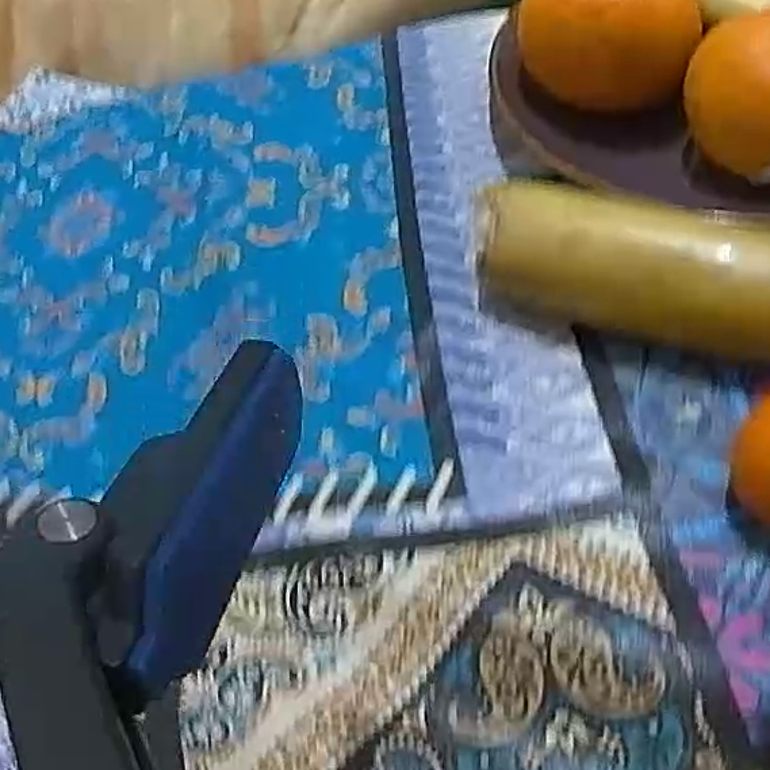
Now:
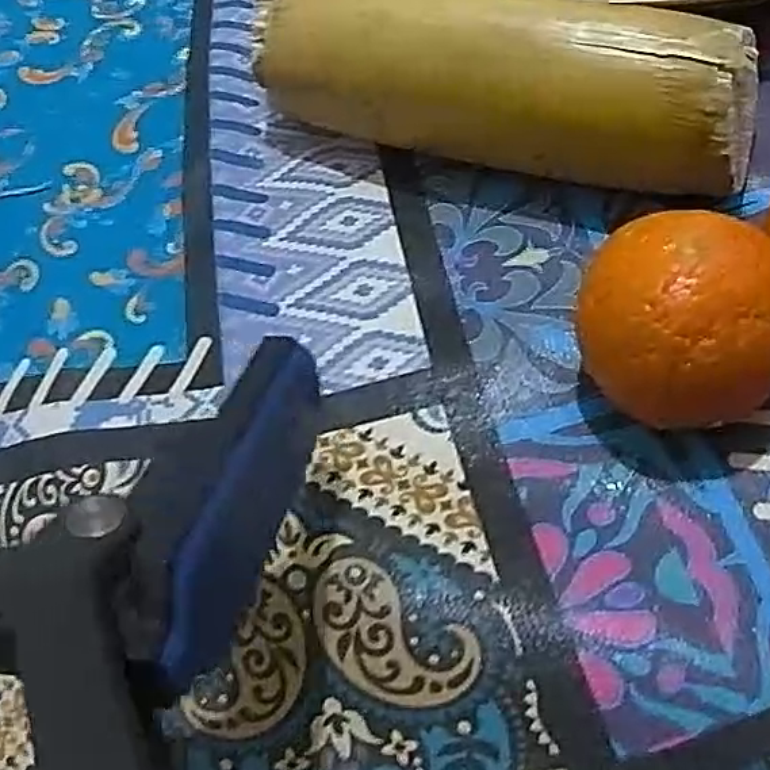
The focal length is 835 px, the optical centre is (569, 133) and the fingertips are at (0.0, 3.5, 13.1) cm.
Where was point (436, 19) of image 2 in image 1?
[622, 238]
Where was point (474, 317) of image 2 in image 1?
[651, 455]
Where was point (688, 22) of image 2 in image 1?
out of view
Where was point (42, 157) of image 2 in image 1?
[284, 312]
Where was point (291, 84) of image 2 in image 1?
[507, 277]
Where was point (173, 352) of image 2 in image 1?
[424, 474]
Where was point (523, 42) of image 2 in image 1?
[687, 260]
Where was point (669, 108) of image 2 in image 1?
out of view
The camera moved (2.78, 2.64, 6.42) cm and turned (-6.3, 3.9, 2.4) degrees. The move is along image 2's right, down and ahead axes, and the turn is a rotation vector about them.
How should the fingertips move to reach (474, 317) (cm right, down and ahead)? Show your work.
Match in image 1: (651, 455)
Lens distortion: too large to triangulate
Depth by eye ≈ 15.1 cm
Right of the camera = (x - centre x) · depth / focal length = (474 - 569) · 15.1 / 835 = -1.7 cm
Down from the camera = (y - centre y) · depth / focal length = (317 - 133) · 15.1 / 835 = 3.3 cm
From the fingertips = (right, down, depth) - fingertips = (-1.7, 3.3, 15.1) - (0.0, 3.5, 13.1) = (-1.7, -0.2, 2.0) cm
Between the fingers? no
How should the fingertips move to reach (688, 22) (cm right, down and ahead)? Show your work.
Match in image 1: out of view, so can't triangulate
Depth by eye ≈ 16.0 cm
Right of the camera = (x - centre x) · depth / focal length = (688 - 569) · 16.0 / 835 = 2.3 cm
Down from the camera = (y - centre y) · depth / focal length = (22 - 133) · 16.0 / 835 = -2.1 cm
From the fingertips = (right, down, depth) - fingertips = (2.3, -2.1, 16.0) - (0.0, 3.5, 13.1) = (2.3, -5.6, 2.9) cm
Between the fingers? no
